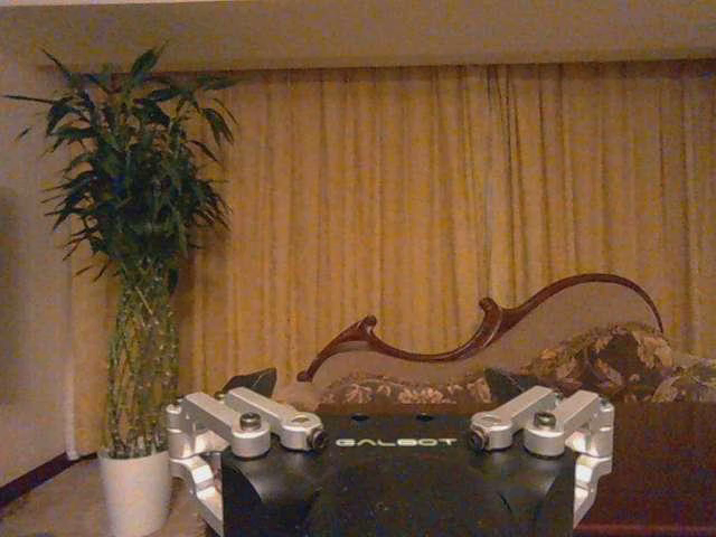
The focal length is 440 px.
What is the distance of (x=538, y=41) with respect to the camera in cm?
231.2

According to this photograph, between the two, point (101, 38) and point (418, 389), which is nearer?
point (418, 389)

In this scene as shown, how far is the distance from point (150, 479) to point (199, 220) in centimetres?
143.2

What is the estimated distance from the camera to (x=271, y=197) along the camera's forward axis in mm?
2645

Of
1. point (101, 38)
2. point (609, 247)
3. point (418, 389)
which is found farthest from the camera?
point (609, 247)

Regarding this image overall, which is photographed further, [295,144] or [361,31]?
[295,144]

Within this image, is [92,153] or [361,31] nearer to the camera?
[92,153]

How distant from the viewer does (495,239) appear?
2.598 m

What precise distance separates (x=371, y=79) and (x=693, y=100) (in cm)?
192.4

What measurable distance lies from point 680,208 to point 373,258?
1857 millimetres

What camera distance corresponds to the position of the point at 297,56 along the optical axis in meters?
2.448

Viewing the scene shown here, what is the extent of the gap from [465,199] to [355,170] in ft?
2.229

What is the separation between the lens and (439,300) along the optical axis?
262.8 centimetres

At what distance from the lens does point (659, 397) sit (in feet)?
5.273

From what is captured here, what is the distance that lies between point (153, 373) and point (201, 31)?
1.664 m

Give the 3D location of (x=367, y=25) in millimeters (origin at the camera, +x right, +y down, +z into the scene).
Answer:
(37, -1196, 2107)

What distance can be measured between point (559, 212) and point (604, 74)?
34.84 inches

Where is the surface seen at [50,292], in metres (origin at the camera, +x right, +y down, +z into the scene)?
(-1.759, 0.107, 2.489)

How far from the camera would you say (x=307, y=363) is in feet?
8.542

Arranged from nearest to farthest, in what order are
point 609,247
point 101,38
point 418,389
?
1. point 418,389
2. point 101,38
3. point 609,247

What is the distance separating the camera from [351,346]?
6.837 feet

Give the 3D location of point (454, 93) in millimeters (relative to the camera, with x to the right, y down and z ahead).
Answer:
(569, -1083, 2634)

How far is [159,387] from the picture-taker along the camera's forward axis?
207.5cm
